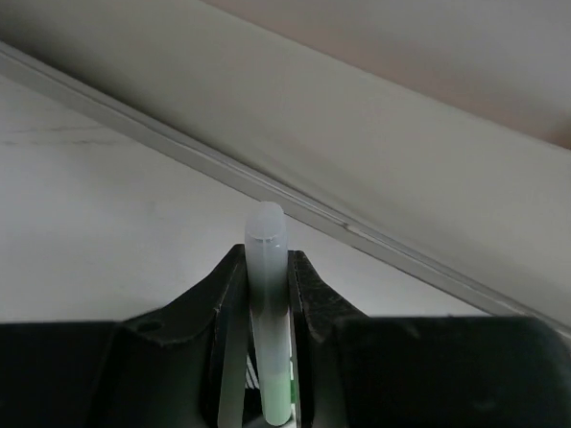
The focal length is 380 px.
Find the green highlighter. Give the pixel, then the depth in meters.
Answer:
[265,310], 0.122 meters

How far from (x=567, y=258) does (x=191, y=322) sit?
56.4cm

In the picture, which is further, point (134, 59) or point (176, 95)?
point (176, 95)

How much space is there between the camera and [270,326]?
126 mm

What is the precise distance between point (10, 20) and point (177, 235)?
0.964ft

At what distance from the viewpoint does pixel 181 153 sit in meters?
0.456

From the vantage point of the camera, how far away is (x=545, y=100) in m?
0.313

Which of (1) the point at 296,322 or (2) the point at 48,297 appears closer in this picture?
(1) the point at 296,322

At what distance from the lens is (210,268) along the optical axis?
41.3 centimetres

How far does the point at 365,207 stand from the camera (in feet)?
1.684

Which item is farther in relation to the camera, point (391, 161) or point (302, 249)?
point (302, 249)

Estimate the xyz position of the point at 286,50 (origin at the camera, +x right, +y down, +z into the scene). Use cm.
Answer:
(0.1, -14.4, 33.0)

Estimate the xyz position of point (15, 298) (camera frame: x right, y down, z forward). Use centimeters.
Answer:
(-23.6, 7.4, 32.4)

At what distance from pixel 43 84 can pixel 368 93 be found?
349 mm

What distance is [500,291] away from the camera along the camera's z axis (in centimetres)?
62.3

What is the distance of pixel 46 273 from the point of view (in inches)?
13.43

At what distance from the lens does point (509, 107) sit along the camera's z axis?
12.87 inches

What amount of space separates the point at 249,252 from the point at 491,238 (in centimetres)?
46.7
